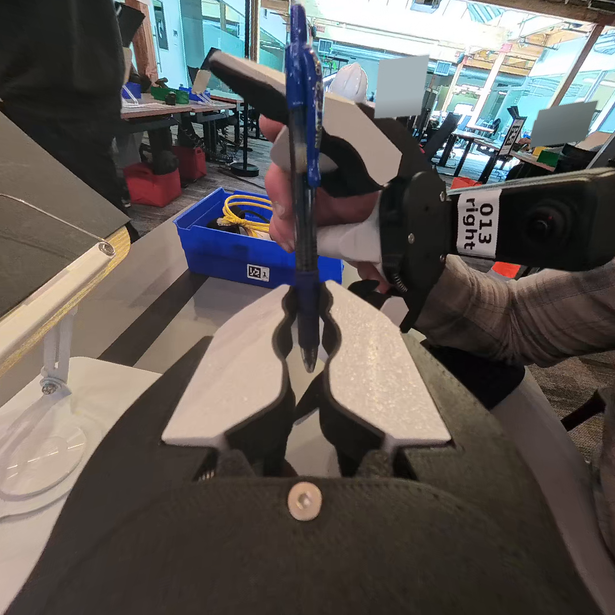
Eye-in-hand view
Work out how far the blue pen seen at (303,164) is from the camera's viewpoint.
I'd estimate 103 millimeters.

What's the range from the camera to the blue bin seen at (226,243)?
463 millimeters, roughly.

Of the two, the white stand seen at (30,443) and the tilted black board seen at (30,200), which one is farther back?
It would be the white stand.

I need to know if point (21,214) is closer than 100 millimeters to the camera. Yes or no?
No.

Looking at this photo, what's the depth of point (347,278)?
It's 590 millimeters away.

